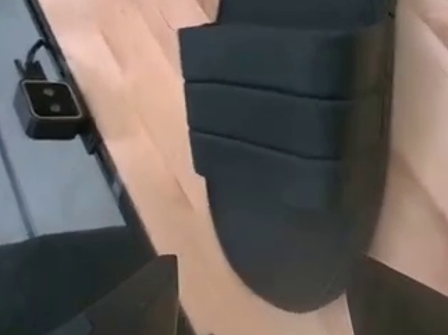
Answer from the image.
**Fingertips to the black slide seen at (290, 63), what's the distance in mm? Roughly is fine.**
101 millimeters

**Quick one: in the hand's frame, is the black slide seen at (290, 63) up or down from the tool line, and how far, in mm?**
up: 41 millimeters

